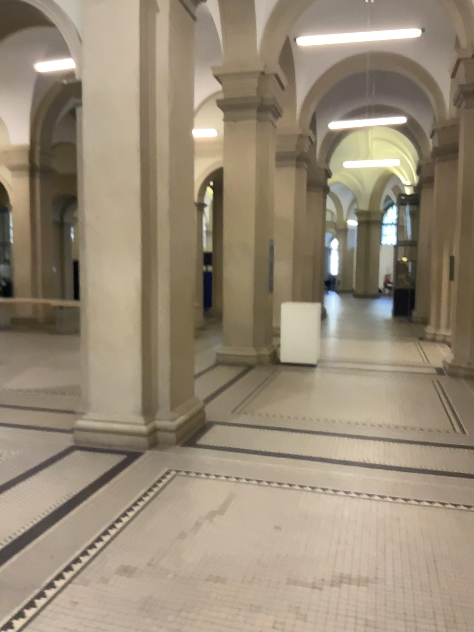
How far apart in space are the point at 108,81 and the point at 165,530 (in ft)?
11.7

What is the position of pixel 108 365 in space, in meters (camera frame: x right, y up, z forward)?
(-1.13, -0.50, 4.73)

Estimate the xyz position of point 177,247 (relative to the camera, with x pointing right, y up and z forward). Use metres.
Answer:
(-0.51, 0.55, 4.69)

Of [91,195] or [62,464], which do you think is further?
[91,195]

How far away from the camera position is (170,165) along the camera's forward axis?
183 inches

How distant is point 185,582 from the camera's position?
2.68m

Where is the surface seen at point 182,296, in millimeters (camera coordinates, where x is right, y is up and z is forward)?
(-477, 115, 4762)

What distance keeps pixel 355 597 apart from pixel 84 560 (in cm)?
143

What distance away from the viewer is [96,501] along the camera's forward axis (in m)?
3.58

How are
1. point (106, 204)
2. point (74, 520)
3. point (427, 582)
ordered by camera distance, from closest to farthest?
point (427, 582) < point (74, 520) < point (106, 204)

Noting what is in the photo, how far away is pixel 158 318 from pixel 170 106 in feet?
6.06

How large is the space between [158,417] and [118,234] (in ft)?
5.40

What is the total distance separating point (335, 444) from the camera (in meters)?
4.74

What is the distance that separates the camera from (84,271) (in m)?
4.73

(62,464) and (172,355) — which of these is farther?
(172,355)

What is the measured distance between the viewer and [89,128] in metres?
4.56

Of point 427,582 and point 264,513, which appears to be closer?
point 427,582

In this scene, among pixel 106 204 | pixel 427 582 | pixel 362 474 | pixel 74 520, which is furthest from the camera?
pixel 106 204

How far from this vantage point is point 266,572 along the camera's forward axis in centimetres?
277

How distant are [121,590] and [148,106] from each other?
369 cm

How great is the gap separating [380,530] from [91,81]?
13.6 feet

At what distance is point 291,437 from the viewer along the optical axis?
493 cm

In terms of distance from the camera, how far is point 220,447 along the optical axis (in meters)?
4.69
